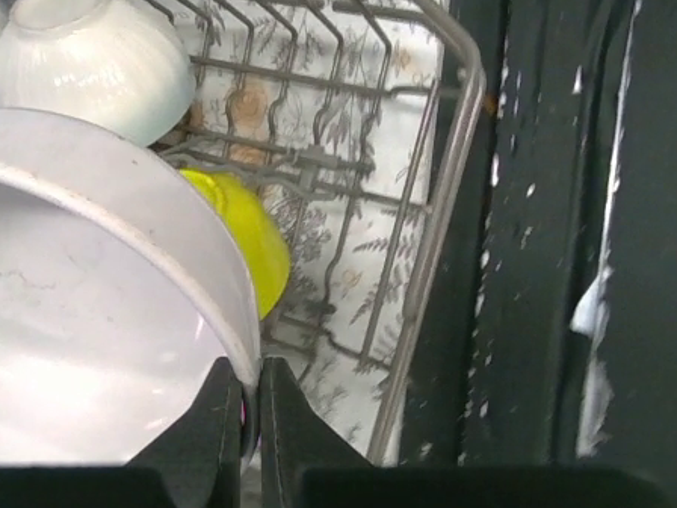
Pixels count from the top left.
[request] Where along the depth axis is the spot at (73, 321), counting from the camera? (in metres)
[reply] Depth: 0.178 metres.
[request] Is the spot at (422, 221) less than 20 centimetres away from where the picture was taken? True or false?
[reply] False
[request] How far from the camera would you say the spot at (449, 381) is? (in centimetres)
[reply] Close to 37.7 centimetres.
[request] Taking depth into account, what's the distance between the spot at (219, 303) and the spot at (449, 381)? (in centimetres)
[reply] 27.8 centimetres or so.
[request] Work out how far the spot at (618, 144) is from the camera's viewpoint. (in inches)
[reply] 13.7 inches or so.
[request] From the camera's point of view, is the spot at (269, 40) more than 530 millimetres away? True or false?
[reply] False
